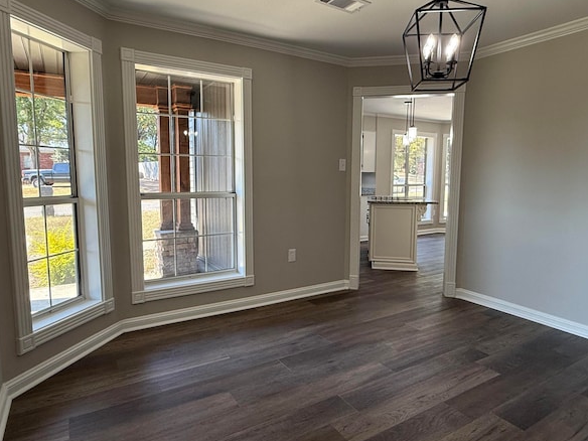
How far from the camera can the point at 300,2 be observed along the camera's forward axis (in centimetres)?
272

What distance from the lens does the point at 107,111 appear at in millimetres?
2872

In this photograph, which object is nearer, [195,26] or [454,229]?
[195,26]

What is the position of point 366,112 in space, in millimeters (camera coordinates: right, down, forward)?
(1389, -2058, 7140)

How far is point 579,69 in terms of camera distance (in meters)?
3.01

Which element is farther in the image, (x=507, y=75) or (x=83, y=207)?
(x=507, y=75)

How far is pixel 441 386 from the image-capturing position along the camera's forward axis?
2.37 metres

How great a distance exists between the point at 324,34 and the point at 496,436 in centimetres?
318

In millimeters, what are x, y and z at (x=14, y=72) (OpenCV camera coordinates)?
(-1679, -887, 2267)

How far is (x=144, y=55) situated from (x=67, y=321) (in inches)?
81.3

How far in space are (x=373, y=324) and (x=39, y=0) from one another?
11.0ft

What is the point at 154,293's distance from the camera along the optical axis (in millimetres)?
3236

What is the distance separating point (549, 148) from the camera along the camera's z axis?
128 inches

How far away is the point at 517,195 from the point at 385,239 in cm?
212

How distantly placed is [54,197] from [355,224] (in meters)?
2.86

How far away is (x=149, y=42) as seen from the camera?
9.89 feet

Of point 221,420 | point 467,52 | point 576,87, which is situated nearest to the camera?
point 221,420

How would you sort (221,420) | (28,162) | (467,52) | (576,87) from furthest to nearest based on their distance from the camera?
(467,52) → (576,87) → (28,162) → (221,420)

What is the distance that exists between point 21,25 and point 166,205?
5.19 feet

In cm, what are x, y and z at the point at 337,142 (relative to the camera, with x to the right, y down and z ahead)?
(47, -84, 407)

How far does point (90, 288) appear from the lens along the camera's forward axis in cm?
290

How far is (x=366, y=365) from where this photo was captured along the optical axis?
2.62m
